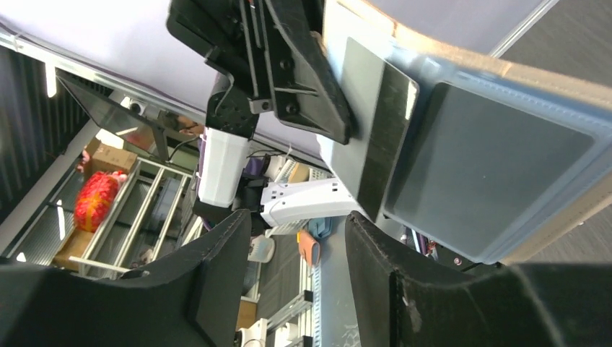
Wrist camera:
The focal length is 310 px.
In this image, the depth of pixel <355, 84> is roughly 6 inches.
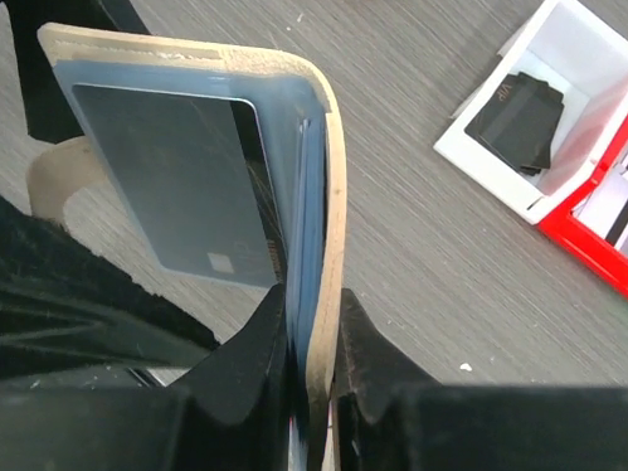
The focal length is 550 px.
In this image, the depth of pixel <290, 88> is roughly 5 inches.
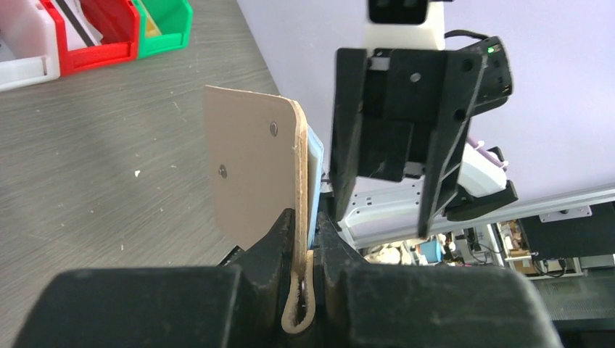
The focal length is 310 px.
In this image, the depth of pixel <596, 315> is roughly 153 inches.
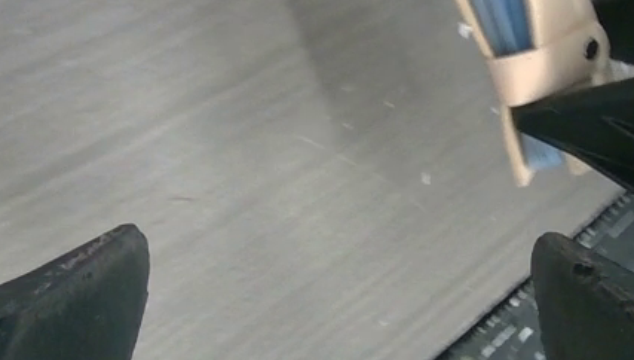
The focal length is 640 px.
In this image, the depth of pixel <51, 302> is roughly 4 inches.
